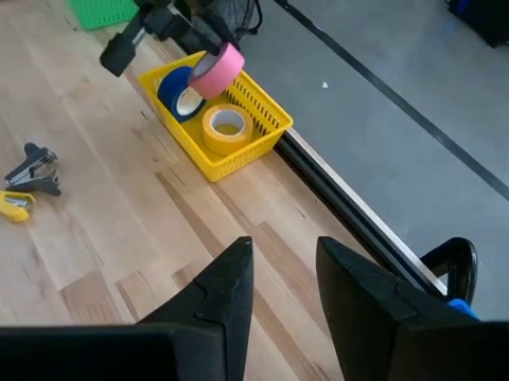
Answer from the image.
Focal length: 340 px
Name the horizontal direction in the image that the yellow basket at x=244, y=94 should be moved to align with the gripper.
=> right
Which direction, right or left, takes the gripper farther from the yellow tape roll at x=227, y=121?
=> right
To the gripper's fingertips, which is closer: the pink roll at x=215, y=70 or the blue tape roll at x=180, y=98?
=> pink roll
